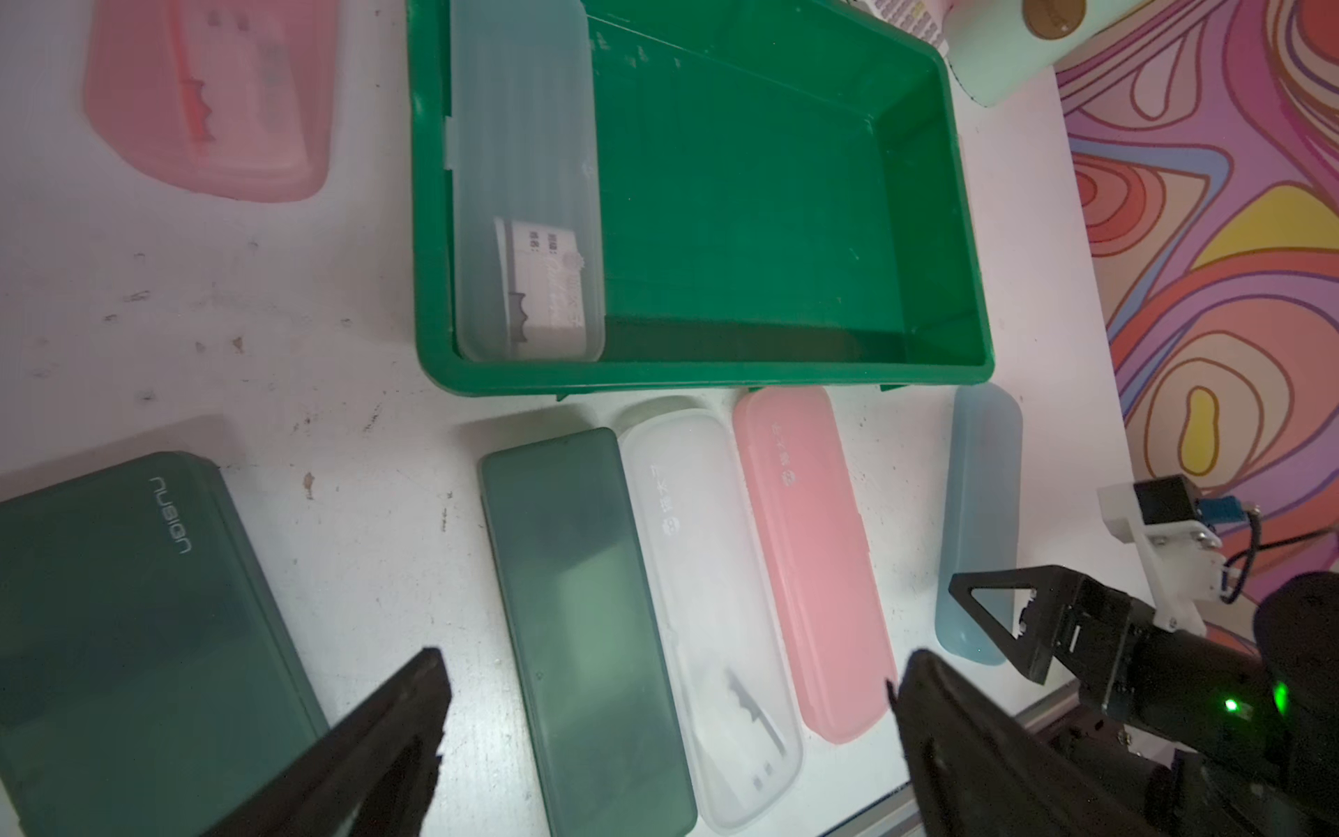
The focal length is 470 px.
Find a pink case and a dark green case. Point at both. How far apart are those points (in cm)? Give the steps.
Pink case: pixel (811, 527), depth ~ 30.2 cm
Dark green case: pixel (607, 739), depth ~ 22.2 cm
Difference across the image ~ 14.2 cm
Depth difference = 30.2 - 22.2 = 8.0 cm
Total distance = sqrt(difference across the image**2 + depth difference**2) = sqrt(14.2**2 + 8.0**2) = 16.3 cm
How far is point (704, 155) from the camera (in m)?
0.319
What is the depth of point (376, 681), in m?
0.204
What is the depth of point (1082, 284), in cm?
55.0
